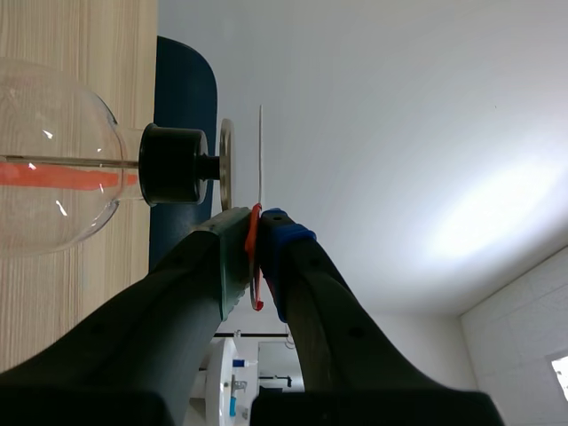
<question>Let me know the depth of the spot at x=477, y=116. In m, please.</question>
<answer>1.109</answer>
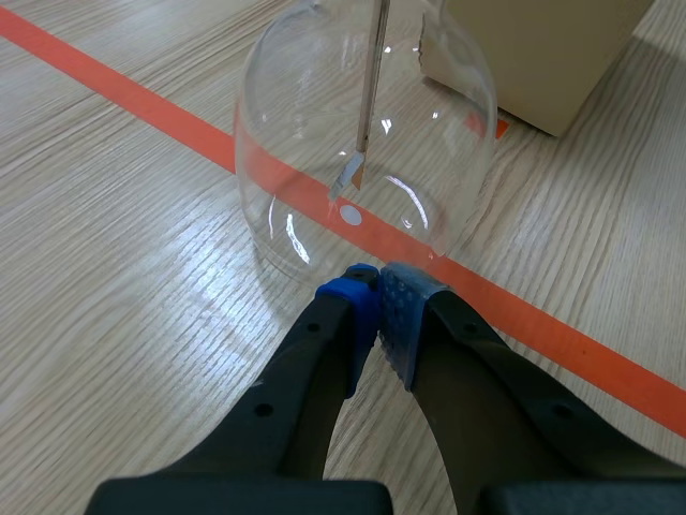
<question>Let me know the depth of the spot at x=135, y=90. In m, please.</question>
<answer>0.239</answer>
